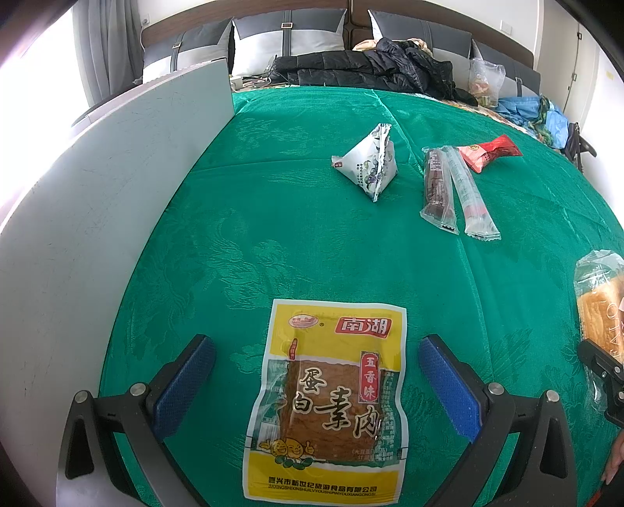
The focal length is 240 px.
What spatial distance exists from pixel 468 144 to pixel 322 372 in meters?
0.353

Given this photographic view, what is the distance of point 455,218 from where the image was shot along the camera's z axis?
0.157 meters

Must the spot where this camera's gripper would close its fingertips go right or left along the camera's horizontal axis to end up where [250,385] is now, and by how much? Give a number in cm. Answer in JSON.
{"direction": "left", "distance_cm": 3.1}

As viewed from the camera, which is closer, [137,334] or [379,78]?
[137,334]

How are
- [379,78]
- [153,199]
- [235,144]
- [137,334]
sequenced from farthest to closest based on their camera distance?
1. [379,78]
2. [235,144]
3. [153,199]
4. [137,334]

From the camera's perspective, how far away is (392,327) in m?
0.119

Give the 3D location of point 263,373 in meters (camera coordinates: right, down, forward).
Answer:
(-0.025, 0.051, 0.106)

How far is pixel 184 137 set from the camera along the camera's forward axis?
0.621 ft

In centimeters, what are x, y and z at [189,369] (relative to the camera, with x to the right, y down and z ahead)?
(-5.2, 4.2, 8.3)

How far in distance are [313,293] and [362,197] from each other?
3.60 inches

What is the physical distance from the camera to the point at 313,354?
112 mm

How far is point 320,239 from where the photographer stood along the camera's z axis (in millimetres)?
154

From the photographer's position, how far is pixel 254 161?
0.213 metres

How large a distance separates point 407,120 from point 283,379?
0.366 meters

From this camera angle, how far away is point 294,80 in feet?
2.254

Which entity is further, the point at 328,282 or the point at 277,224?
the point at 277,224

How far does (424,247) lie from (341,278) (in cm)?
6.3

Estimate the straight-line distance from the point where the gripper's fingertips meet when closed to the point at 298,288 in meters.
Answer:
0.025

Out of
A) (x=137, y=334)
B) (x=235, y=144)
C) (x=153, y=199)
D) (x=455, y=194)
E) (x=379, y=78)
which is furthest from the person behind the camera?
(x=379, y=78)

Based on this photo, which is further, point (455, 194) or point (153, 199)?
point (455, 194)

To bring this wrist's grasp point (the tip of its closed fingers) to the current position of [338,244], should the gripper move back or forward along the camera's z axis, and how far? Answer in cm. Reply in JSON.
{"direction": "forward", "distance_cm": 2.1}

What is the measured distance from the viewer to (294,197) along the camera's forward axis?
0.179 m

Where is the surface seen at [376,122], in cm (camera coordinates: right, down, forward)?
(8.4, -19.9, 28.0)

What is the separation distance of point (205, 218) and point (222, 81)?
235 mm

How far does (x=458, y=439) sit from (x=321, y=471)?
0.227ft

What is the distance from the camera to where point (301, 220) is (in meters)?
0.163

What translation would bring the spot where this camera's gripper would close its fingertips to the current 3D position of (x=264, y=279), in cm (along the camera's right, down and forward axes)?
(-2.9, -2.8, 0.6)
